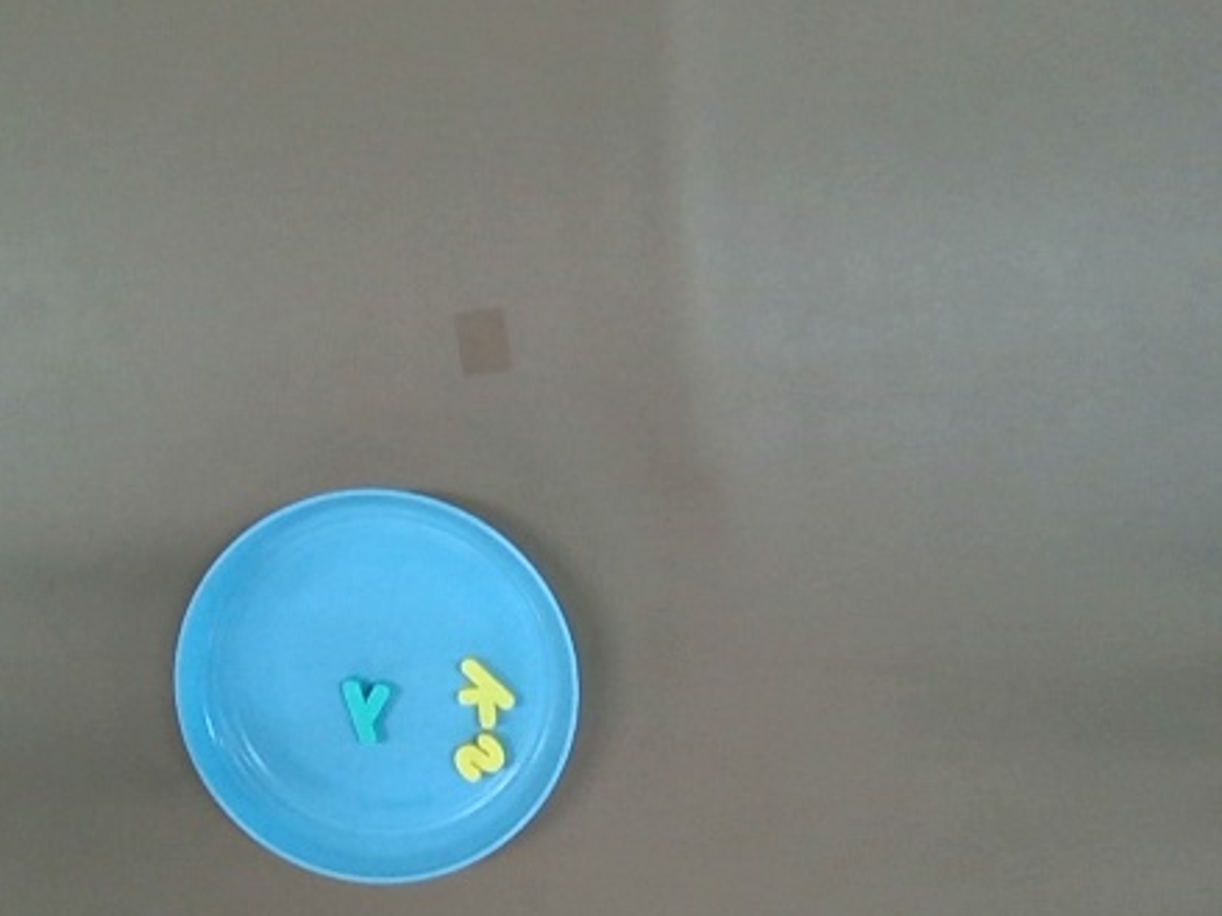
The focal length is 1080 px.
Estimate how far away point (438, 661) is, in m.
0.540
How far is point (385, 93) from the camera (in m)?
0.499
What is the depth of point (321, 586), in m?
0.536
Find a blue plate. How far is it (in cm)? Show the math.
Location: (335, 627)
Opposite edges: (176, 686), (577, 686)
Size in the image = 577 − 176 = 401 px
Actual size ≈ 19.7 cm
Depth = focal length × actual size / size in the image = 1080 × 19.7 / 401 = 53.1 cm
